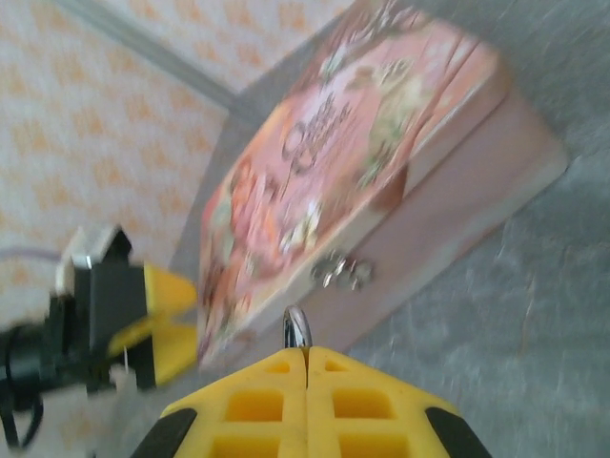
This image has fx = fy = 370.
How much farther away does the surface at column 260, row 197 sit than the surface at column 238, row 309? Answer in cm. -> 4.0
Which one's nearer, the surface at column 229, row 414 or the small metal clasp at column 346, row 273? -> surface at column 229, row 414
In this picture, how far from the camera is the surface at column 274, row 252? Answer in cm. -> 22.5
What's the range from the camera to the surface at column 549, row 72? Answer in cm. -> 22.3
